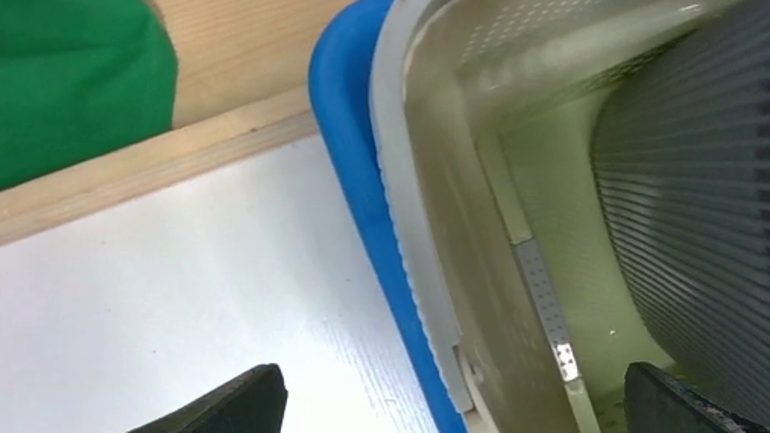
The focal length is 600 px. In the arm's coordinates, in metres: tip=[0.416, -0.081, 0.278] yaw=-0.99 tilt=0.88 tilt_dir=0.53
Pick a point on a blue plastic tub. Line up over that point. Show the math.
Blue plastic tub: pixel (345, 49)
Going straight down, the gripper lands at: (444, 353)
Gap right in the image ~ -0.043 m
Gap up in the image ~ 0.136 m
Image right, in the arm's axes = (cos(yaw), sin(yaw)) = (cos(-0.99), sin(-0.99)) = (0.549, -0.836)
Image up, in the arm's axes = (-sin(yaw), cos(yaw)) = (0.836, 0.549)
Move = gap right * image right + gap up * image up = -0.043 * (0.549, -0.836) + 0.136 * (0.836, 0.549) = (0.090, 0.111) m
Goal = tip + move = (0.416, -0.081) + (0.090, 0.111) = (0.506, 0.030) m
Distance to move = sqrt(0.090**2 + 0.111**2) = 0.143 m
Lined up already (within 0.02 m)? 0.143 >= 0.02, so no
